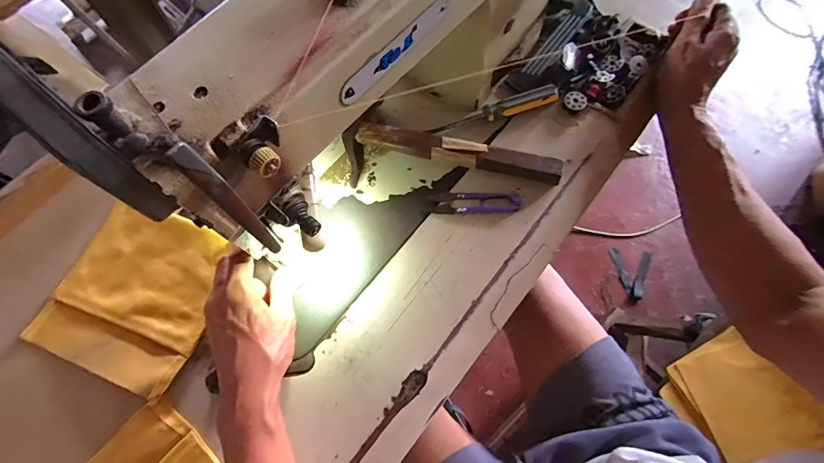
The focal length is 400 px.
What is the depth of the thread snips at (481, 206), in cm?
41.8
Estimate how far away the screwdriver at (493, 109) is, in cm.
44.6
